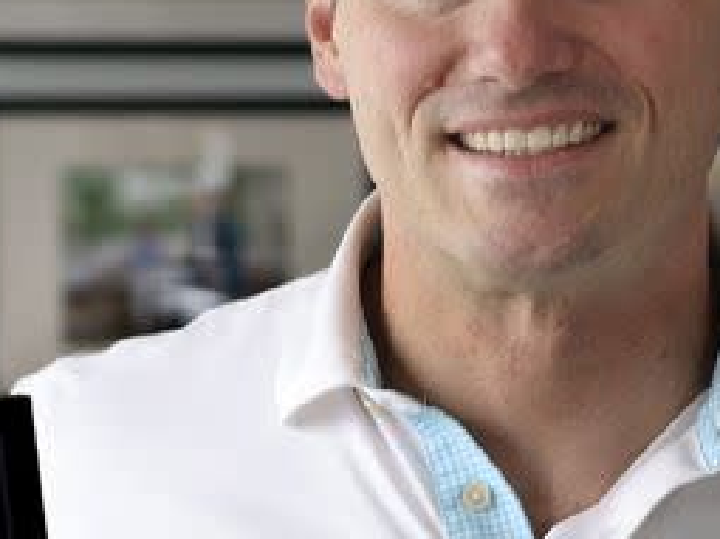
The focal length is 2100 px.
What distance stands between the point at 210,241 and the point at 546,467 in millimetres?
1402

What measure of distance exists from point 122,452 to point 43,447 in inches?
2.9

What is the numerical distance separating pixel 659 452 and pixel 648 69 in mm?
258

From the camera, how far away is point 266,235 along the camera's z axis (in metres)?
2.78

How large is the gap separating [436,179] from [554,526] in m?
0.24

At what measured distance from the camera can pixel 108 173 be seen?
278 centimetres

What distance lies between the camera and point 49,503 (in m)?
1.52

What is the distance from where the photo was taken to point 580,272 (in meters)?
1.36

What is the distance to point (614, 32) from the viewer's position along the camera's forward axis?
1315 millimetres

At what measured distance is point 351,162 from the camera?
2.77 m

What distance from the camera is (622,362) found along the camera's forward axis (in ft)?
4.72

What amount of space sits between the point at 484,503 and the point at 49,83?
1.53 metres

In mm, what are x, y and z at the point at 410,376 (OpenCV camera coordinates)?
(36, 76, 1491)

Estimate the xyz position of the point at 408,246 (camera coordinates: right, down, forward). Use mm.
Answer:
(34, -16, 1487)

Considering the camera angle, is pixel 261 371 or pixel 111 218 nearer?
pixel 261 371

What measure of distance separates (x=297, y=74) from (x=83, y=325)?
1.42 feet

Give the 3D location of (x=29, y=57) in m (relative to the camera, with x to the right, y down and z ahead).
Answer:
(-0.43, -0.27, 2.77)

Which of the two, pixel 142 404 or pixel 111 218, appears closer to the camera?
pixel 142 404

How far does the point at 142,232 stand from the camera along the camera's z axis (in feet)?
9.14

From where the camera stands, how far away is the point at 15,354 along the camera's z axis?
2.79 metres

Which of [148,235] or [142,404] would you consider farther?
[148,235]
